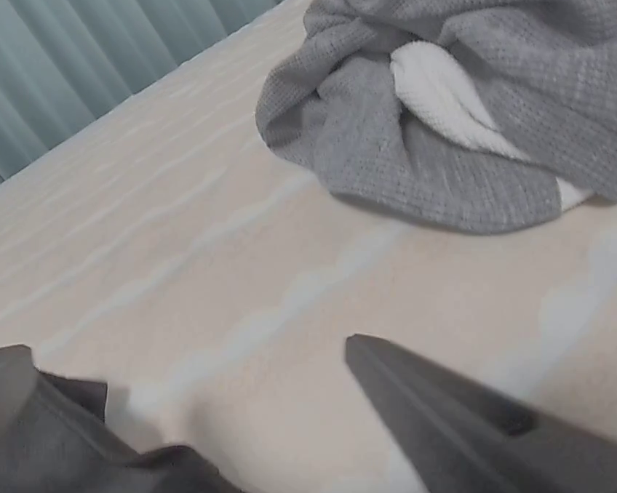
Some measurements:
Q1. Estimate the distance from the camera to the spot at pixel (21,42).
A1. about 84.6 cm

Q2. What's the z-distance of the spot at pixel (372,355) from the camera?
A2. about 10.0 cm

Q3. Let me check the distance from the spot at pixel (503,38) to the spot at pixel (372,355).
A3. about 11.8 cm

